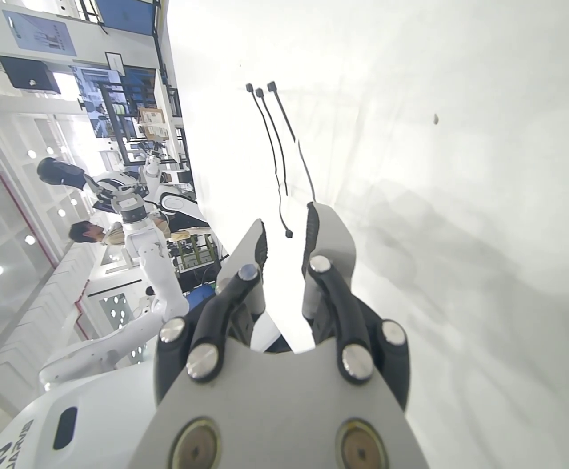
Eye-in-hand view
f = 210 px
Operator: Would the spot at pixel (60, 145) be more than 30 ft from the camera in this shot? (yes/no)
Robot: no
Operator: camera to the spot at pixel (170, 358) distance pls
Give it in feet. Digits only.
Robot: 0.2
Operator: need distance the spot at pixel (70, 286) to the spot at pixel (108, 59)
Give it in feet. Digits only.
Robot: 15.6
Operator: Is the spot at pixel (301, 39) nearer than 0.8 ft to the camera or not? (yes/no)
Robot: yes
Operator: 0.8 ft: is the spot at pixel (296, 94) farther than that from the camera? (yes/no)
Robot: no
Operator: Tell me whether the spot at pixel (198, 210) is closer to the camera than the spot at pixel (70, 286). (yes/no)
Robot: yes
